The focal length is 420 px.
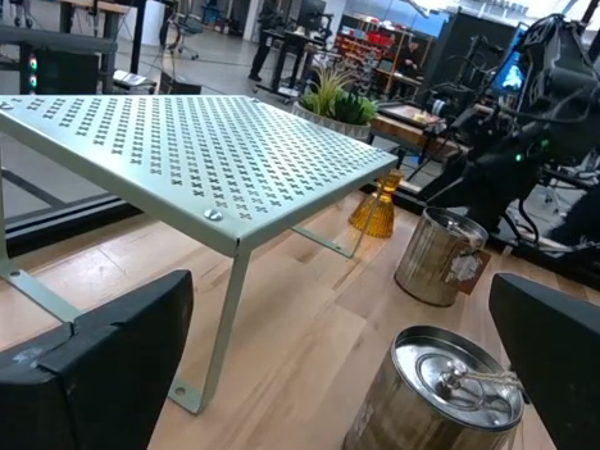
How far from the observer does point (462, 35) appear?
187.0 cm

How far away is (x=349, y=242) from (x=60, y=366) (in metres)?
0.505

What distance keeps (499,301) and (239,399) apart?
22.6 cm

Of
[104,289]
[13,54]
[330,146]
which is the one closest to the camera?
[104,289]

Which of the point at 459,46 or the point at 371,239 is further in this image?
the point at 459,46

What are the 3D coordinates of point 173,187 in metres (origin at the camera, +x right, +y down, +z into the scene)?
(-0.069, -0.020, 0.230)

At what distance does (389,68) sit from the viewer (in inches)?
105.60

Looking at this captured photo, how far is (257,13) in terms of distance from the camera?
3.697 m

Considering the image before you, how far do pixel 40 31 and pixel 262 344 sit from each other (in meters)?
2.399

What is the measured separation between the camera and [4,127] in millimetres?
257

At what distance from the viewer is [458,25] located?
1859 mm

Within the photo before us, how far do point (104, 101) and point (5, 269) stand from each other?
15.5 cm

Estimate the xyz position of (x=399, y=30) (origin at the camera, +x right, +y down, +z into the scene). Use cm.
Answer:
(65.0, -127.2, 269.5)

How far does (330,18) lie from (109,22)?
58.42 inches

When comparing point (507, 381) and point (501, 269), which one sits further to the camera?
point (501, 269)

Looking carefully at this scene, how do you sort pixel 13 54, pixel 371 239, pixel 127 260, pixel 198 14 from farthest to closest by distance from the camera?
pixel 198 14, pixel 13 54, pixel 371 239, pixel 127 260

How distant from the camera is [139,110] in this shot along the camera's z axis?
347 millimetres

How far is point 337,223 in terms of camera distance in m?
0.603

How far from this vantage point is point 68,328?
7.4 centimetres

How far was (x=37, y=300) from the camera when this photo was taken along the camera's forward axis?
312 mm

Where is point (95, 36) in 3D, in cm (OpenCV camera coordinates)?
(-118.3, -109.1, 240.9)

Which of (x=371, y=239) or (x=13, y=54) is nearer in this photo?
(x=371, y=239)

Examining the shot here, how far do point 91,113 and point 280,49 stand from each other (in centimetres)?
314.8
